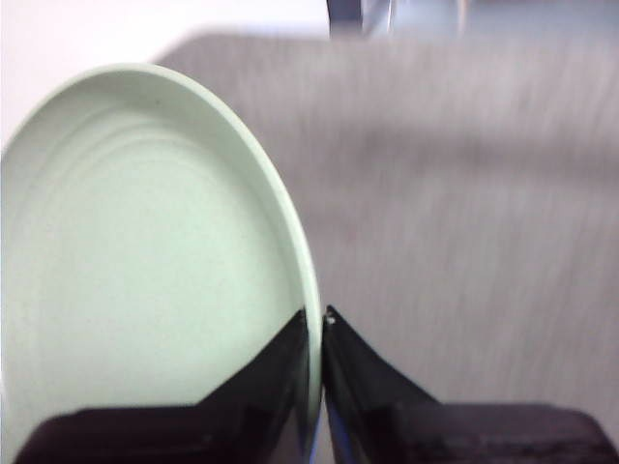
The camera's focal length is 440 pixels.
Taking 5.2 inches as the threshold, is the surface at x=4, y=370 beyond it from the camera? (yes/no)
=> Yes.
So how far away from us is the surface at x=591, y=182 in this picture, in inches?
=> Roughly 17.3 inches.
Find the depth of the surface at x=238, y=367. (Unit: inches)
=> Roughly 6.2 inches.
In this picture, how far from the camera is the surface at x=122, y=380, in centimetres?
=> Roughly 18.1 centimetres.
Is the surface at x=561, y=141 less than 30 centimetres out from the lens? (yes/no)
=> No.
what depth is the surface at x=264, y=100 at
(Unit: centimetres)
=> Roughly 65.9 centimetres.
